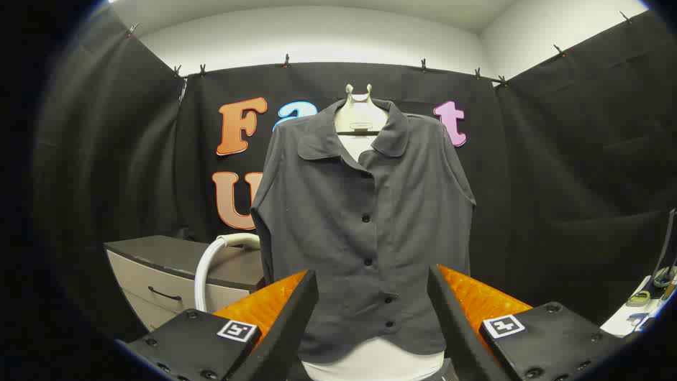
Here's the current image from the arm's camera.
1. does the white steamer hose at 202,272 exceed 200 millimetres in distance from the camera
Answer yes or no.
yes
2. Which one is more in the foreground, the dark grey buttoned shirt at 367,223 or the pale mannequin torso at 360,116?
the dark grey buttoned shirt
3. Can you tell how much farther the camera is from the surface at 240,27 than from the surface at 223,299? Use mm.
roughly 954 millimetres
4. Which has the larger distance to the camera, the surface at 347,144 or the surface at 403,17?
the surface at 403,17
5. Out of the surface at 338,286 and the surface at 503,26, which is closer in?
the surface at 338,286
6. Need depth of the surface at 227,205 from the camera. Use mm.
roughly 1253 millimetres
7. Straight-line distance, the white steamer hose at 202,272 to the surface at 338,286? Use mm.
roughly 336 millimetres
